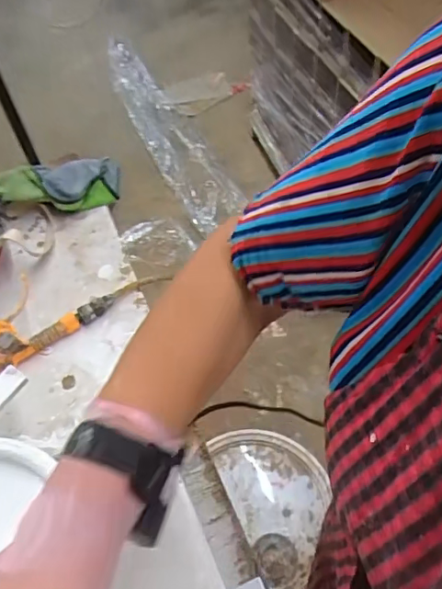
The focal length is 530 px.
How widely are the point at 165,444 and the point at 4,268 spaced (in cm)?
52.0

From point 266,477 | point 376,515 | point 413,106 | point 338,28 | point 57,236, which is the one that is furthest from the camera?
point 338,28

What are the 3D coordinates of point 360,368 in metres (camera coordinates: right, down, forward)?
(0.078, 0.041, 0.292)

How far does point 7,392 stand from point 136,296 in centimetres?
22.9

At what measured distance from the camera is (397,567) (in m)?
0.254

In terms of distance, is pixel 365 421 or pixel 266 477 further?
pixel 266 477

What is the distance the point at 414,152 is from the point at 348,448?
159mm

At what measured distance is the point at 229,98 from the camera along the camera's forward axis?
1988 millimetres

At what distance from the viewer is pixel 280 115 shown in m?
1.574

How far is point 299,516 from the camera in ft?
2.985

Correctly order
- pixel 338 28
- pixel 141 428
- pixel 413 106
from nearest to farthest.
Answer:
1. pixel 413 106
2. pixel 141 428
3. pixel 338 28

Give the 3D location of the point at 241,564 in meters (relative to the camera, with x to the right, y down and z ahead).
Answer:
(0.021, 0.274, 0.527)

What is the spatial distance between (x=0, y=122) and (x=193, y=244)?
114.9cm

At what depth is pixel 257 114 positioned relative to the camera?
1760 millimetres

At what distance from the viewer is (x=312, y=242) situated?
0.972ft

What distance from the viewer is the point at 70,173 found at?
86.1 cm

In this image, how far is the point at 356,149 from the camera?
0.269m

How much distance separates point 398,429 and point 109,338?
1.631 ft

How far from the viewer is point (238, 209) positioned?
5.508 feet

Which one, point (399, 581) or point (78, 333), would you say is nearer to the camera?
point (399, 581)

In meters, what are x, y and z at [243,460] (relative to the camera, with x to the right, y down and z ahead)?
(0.041, 0.311, 0.976)

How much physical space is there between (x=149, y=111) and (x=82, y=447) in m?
1.802

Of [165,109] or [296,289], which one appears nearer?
[296,289]
